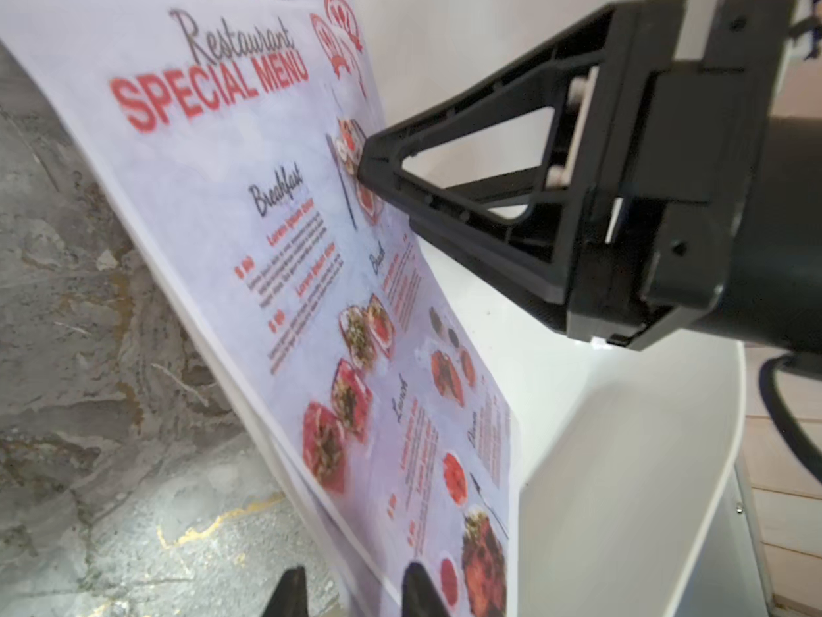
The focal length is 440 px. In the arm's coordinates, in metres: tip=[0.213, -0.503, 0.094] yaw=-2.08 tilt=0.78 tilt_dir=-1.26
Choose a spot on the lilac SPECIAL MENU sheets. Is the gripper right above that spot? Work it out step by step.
Lilac SPECIAL MENU sheets: at (280, 272)
Spot straight below the gripper: (354, 583)
Offset right in the image: about -0.012 m
Offset up in the image: about 0.064 m
Image right, in the arm's axes = (cos(yaw), sin(yaw)) = (cos(-2.08), sin(-2.08)) = (-0.487, -0.873)
Image up, in the arm's axes = (-sin(yaw), cos(yaw)) = (0.873, -0.487)
Move = offset right * image right + offset up * image up = -0.012 * (-0.487, -0.873) + 0.064 * (0.873, -0.487) = (0.062, -0.021) m
Goal = tip + move = (0.213, -0.503) + (0.062, -0.021) = (0.275, -0.524) m
Length of the move = sqrt(0.062^2 + (-0.021)^2) = 0.065 m
Lined up (within 0.02 m)? 0.065 >= 0.02, so no
